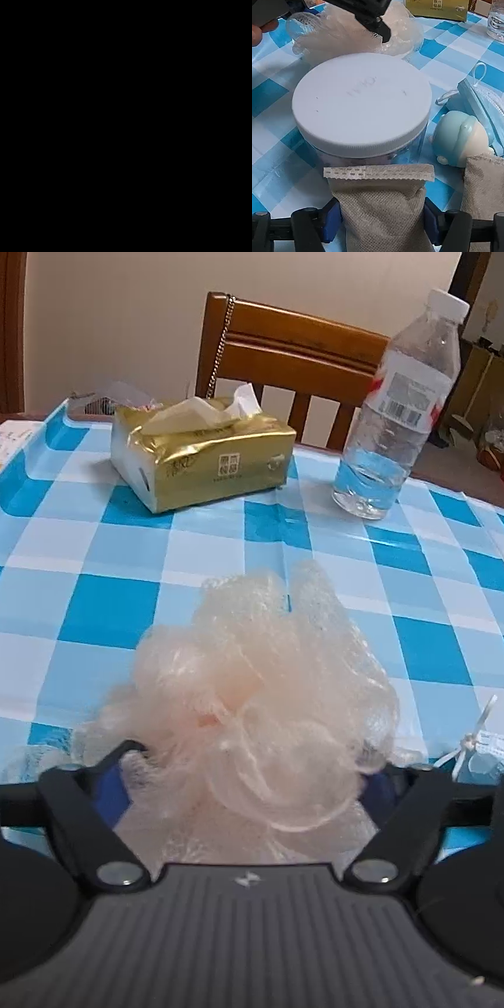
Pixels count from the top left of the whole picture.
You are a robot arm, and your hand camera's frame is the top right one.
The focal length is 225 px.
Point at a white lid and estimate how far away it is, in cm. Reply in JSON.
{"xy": [361, 103], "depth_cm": 13.8}
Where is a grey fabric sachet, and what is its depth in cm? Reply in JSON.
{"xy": [382, 213], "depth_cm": 13.1}
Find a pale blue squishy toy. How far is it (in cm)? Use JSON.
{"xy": [462, 140], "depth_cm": 16.1}
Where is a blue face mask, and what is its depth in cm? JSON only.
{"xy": [489, 110], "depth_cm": 19.5}
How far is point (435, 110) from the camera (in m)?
0.23
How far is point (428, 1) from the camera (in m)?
0.37
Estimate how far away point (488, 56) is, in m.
0.31
